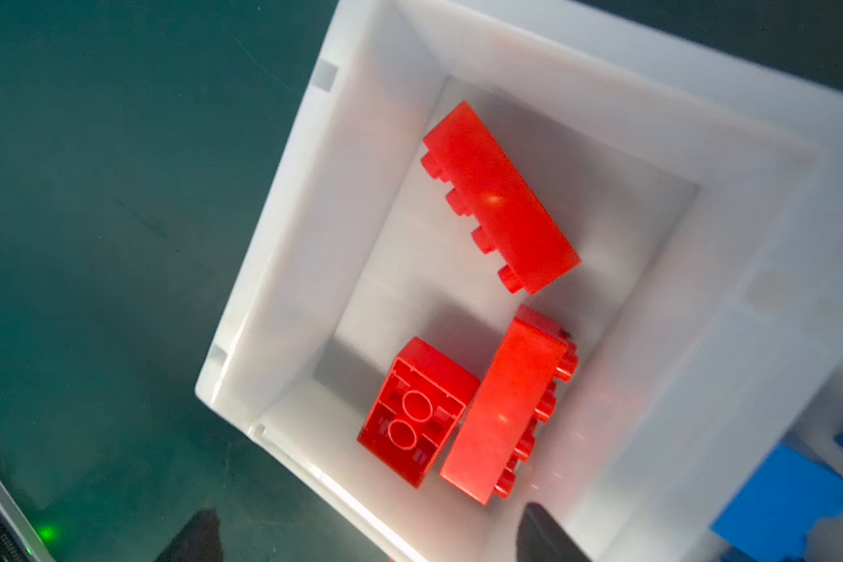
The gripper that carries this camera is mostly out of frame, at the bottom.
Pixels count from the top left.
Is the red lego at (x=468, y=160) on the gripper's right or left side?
Pretty sure it's right.
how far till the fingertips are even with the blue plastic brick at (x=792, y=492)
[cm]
About 2.4 cm, forward only.
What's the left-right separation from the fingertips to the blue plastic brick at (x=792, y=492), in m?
Should be 0.123 m to the right.
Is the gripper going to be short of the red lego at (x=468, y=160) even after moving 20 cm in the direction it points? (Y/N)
N
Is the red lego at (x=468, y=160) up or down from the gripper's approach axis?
You'd move up.
